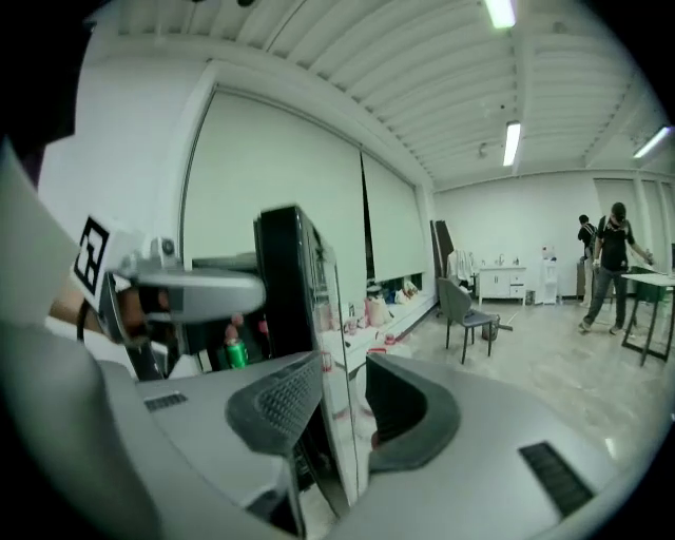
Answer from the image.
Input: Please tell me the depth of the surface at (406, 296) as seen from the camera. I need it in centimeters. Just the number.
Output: 242.2
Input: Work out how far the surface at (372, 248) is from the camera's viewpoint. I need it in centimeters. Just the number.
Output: 191.0
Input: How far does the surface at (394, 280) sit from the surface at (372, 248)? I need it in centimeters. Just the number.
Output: 83.6
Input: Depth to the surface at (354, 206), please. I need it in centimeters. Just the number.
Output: 174.5
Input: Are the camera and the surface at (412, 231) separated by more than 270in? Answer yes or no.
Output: no
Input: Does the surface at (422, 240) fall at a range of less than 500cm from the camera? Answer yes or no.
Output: yes
